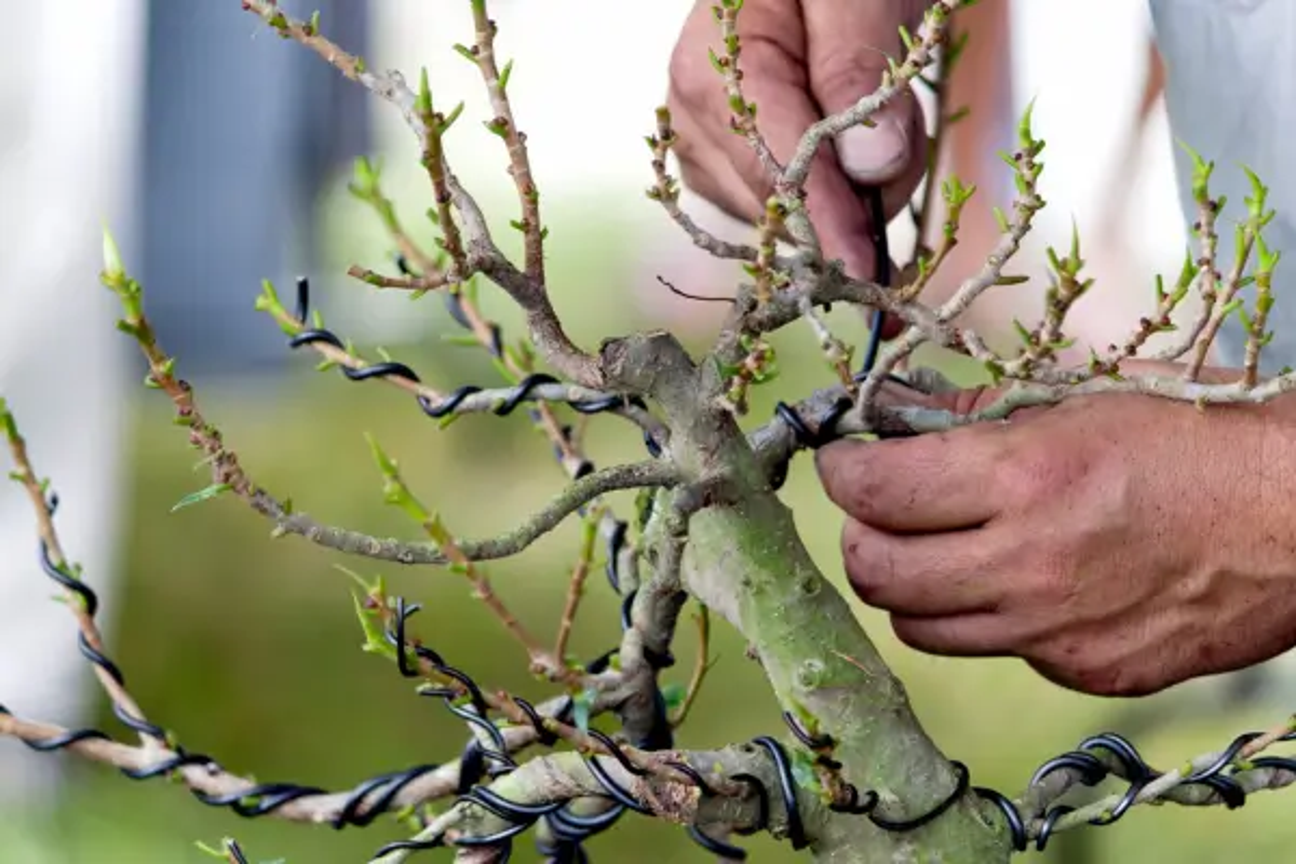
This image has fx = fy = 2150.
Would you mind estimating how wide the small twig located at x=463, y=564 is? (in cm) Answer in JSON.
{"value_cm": 0.4}

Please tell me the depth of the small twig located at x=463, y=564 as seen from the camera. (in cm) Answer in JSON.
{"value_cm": 54.0}

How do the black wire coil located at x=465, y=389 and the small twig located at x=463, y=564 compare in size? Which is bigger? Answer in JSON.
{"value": "black wire coil"}

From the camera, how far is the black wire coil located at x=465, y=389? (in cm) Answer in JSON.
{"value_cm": 69.4}

